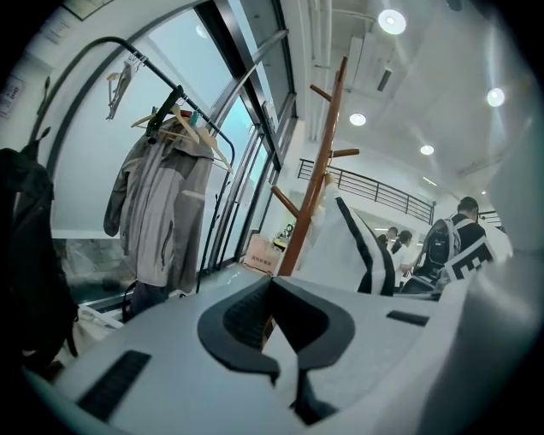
How far off is the pole at (328, 143) from whoever took this picture (feet)? Number only.
Answer: 0.9
What's the distance to point (164, 238) from the camera position (feet)? Number only.
Answer: 1.6
what depth is point (365, 208) at
In feet, please. Number only.
Answer: 13.2
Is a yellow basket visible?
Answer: no
